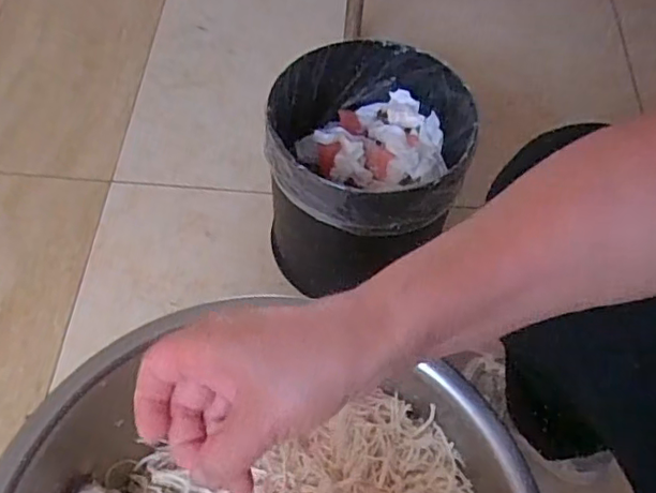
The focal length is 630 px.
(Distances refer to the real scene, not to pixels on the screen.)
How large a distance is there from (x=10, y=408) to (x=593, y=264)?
0.68 m

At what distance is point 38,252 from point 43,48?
0.41 meters

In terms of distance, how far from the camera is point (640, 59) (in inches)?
52.00

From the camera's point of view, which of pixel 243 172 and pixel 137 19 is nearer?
pixel 243 172

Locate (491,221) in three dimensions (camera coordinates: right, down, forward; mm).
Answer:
(81, -13, 315)

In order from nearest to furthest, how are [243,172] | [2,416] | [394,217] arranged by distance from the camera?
1. [394,217]
2. [2,416]
3. [243,172]

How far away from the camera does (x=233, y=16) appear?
1.12 m

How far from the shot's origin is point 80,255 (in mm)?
856

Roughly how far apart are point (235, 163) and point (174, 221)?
142mm

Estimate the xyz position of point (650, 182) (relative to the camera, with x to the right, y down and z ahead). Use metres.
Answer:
(0.161, -0.032, 0.318)

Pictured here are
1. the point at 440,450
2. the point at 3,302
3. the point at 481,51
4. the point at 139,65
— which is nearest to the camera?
the point at 440,450

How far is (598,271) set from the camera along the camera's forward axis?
320mm

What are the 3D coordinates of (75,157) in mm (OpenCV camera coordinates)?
(-381, -135, 956)

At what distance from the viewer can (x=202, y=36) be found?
108.3 centimetres

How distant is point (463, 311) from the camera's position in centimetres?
30.1

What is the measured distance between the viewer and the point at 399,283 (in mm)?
290

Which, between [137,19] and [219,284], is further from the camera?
[137,19]

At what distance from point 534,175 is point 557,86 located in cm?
104.4

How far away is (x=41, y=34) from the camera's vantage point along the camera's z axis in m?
1.08

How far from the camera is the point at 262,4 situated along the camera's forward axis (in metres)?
1.16

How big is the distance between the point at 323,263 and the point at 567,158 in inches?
18.73

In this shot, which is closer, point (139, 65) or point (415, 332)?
point (415, 332)

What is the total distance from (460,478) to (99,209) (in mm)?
656
